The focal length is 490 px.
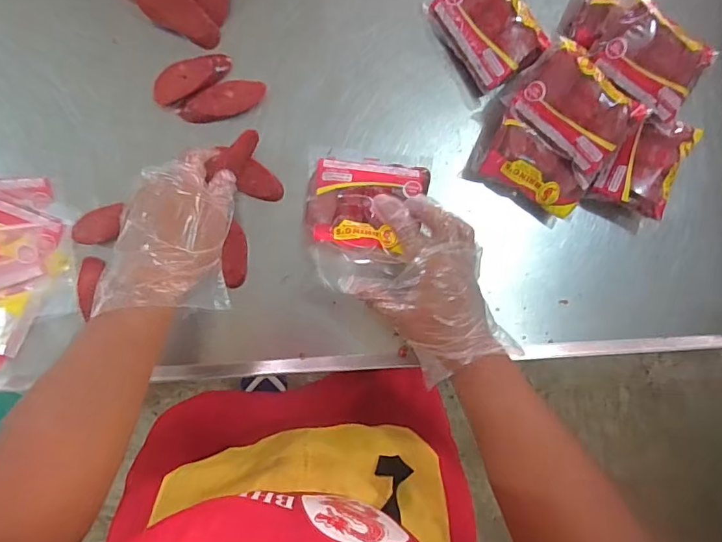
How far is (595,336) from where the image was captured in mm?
641

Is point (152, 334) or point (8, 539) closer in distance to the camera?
point (8, 539)

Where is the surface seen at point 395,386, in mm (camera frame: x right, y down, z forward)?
(54, 182, 775)

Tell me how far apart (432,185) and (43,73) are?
469mm

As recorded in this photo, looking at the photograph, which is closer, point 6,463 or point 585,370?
point 6,463

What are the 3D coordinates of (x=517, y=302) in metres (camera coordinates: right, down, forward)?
(0.197, 0.040, 0.619)

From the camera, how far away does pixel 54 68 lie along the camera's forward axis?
1.832ft

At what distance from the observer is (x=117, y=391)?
16.11 inches

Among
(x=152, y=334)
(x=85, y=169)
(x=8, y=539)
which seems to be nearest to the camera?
(x=8, y=539)

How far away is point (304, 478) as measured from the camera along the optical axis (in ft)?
1.754

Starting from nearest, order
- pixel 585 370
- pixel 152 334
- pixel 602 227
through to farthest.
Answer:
pixel 152 334 → pixel 602 227 → pixel 585 370

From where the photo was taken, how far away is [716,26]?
65.1 cm

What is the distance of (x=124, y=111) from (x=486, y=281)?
0.477 metres

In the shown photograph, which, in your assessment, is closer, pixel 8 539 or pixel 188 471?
pixel 8 539

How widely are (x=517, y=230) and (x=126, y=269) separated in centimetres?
44.9

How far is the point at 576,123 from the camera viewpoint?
1.821 feet

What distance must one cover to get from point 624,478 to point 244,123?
153.8 centimetres

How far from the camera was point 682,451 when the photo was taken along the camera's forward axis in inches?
59.60

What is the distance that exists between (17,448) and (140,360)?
10.4 centimetres

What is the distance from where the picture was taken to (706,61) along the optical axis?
57.2 cm

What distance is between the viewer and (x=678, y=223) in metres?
0.644

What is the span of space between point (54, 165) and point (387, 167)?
0.385 m

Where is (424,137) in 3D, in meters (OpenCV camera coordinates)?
(0.080, -0.165, 0.610)
